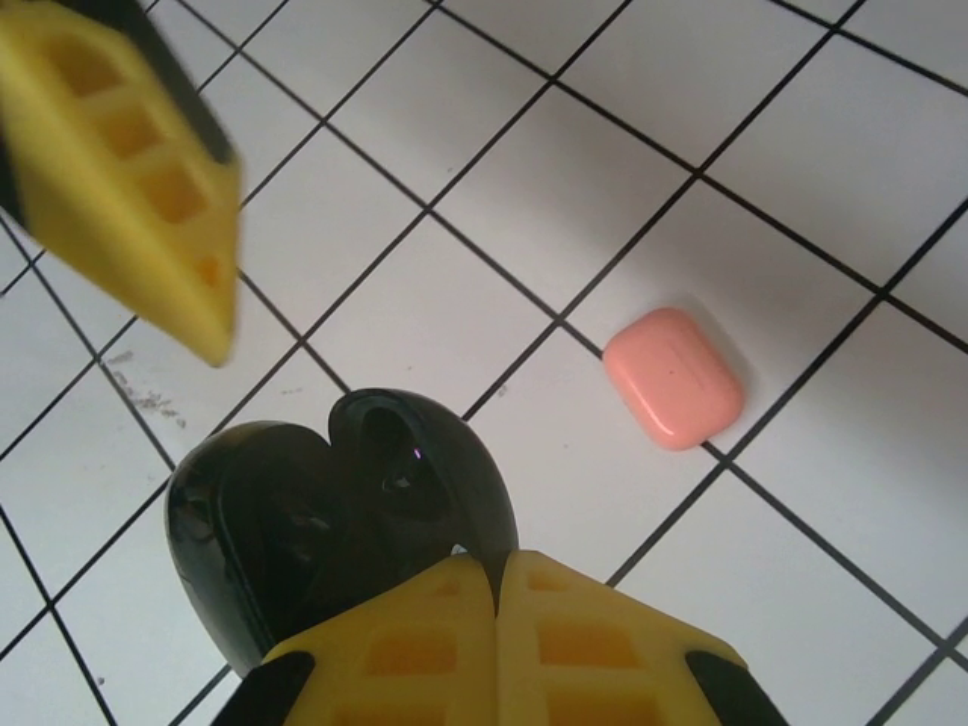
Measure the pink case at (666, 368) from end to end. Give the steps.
True size ≈ 5.8 cm
Endpoints: (634, 322), (711, 434)
Size in the image = √((711 - 634)² + (434 - 322)²) = 136 px
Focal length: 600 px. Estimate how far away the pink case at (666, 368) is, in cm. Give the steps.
Depth = focal length · true size / size in the image = 600 · 5.8 / 136 = 25.6 cm
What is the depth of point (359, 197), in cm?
34.3
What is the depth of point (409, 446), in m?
0.092
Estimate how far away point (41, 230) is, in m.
0.103
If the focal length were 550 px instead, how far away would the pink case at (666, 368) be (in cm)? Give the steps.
Depth = focal length · true size / size in the image = 550 · 5.8 / 136 = 23.5 cm
